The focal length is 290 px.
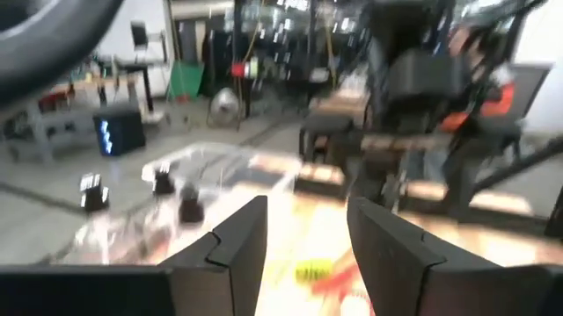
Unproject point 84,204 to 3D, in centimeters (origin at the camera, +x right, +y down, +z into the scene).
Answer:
(-25.0, 5.6, 35.5)

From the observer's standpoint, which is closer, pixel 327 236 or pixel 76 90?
pixel 327 236

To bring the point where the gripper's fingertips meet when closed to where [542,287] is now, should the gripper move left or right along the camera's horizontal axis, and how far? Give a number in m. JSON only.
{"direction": "right", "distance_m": 0.022}

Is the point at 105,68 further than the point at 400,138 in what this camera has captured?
Yes

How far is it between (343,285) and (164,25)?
5225 mm

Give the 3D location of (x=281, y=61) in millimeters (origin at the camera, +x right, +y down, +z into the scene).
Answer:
(-22, -1442, 4108)

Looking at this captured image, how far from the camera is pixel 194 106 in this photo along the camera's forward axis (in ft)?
16.778

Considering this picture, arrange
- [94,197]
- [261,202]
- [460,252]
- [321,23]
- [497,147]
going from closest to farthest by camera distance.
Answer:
1. [460,252]
2. [261,202]
3. [497,147]
4. [94,197]
5. [321,23]

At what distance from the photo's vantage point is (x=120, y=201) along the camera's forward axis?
2406 millimetres

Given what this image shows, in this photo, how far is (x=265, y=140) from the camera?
12.209ft

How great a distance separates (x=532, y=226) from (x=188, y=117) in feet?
15.642

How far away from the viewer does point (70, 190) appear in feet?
8.448

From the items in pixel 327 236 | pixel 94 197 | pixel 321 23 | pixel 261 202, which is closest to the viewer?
pixel 261 202

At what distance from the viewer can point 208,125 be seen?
4543 mm

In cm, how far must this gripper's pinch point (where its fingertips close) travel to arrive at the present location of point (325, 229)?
50.2

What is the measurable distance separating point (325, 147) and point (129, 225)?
31.0cm

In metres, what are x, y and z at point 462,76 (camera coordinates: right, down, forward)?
(0.143, -0.067, 0.226)

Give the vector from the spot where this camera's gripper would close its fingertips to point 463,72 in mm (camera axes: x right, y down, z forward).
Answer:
(134, -90, 116)

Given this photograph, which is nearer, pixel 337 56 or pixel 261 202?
pixel 261 202

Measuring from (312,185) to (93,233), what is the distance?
49.7 cm

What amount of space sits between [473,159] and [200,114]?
5.054 m

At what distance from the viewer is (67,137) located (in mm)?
3189

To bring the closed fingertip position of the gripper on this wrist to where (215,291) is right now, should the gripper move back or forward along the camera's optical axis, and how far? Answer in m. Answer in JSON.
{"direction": "back", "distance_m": 0.060}

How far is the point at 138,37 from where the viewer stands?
12.215ft

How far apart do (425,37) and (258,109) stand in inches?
177.11

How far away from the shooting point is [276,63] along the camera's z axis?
4080 mm

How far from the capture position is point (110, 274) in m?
0.035
